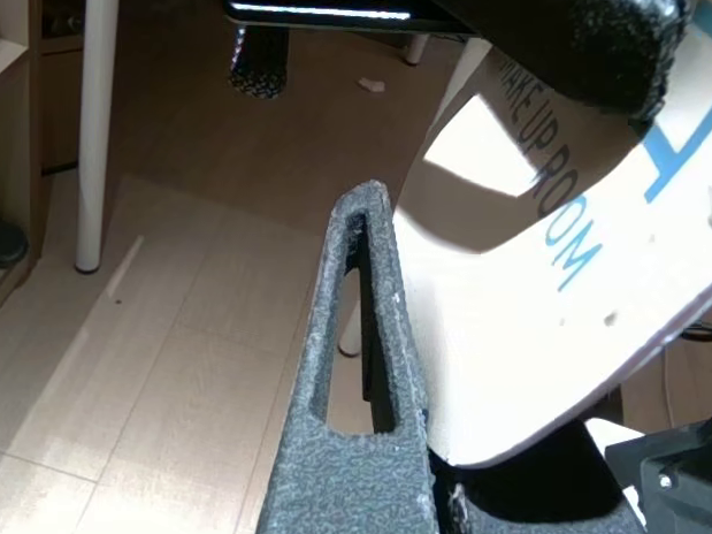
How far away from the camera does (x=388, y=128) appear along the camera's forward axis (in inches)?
69.45

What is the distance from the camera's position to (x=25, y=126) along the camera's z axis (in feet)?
3.284

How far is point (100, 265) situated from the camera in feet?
4.088

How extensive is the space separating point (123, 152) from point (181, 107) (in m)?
0.200

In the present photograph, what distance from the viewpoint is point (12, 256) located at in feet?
3.607

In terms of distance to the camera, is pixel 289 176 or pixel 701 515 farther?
pixel 289 176

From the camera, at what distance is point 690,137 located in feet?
0.233

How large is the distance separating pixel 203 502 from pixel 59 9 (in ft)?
2.632

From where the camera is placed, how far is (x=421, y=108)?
186.3 cm

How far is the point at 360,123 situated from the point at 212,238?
0.546 meters

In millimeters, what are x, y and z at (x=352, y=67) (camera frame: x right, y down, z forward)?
(-10, -515, 1909)

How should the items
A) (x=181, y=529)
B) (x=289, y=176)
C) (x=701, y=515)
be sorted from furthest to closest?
1. (x=289, y=176)
2. (x=181, y=529)
3. (x=701, y=515)

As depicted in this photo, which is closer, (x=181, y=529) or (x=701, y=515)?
(x=701, y=515)

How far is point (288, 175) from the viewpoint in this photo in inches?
60.66

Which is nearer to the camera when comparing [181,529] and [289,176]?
[181,529]

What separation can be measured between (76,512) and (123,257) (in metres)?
0.456

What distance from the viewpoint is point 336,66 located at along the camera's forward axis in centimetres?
188.7

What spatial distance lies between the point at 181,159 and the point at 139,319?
41.2 cm

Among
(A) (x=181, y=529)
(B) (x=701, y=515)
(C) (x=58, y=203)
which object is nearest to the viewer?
(B) (x=701, y=515)

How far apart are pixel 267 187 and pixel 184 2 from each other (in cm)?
63.5

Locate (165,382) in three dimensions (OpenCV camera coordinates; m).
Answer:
(-0.291, 0.176, 1.134)

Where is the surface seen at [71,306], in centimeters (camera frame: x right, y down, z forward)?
(-45.2, 6.3, 117.4)

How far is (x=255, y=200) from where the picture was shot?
4.789 feet
